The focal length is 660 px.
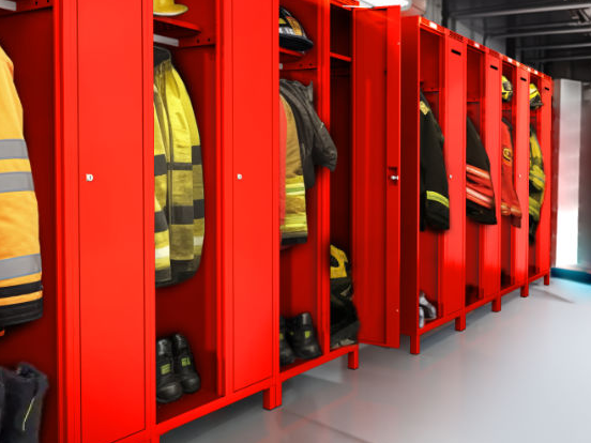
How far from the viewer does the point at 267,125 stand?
3468mm

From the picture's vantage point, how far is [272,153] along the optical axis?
138 inches

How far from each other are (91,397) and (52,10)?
1.49m

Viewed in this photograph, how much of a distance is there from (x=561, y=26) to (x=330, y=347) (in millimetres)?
5232

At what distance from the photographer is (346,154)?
4.55 m

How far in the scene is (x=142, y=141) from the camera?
2.79m

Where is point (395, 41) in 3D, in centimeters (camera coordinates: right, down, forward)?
(65, -116, 419)

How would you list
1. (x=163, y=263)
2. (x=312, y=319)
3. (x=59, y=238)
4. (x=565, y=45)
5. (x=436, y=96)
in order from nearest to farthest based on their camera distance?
1. (x=59, y=238)
2. (x=163, y=263)
3. (x=312, y=319)
4. (x=436, y=96)
5. (x=565, y=45)

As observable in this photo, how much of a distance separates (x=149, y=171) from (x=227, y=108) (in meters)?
0.60

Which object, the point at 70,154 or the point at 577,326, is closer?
the point at 70,154

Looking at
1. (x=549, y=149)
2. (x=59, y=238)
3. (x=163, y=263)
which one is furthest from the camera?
(x=549, y=149)

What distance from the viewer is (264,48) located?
3434 millimetres

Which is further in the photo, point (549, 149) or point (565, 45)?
point (565, 45)

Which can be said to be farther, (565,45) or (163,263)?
(565,45)

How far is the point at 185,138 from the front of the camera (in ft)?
10.2

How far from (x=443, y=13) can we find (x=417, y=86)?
2.98 metres

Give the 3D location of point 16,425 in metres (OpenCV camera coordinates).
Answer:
(-1.03, 0.75, 2.46)

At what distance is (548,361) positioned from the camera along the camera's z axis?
14.9 feet

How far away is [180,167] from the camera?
10.1 feet

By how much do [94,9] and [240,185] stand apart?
1.12m

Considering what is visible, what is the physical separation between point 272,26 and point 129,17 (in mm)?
969

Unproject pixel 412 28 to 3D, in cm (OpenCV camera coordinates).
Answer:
(79, -130, 438)

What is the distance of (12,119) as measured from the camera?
232cm
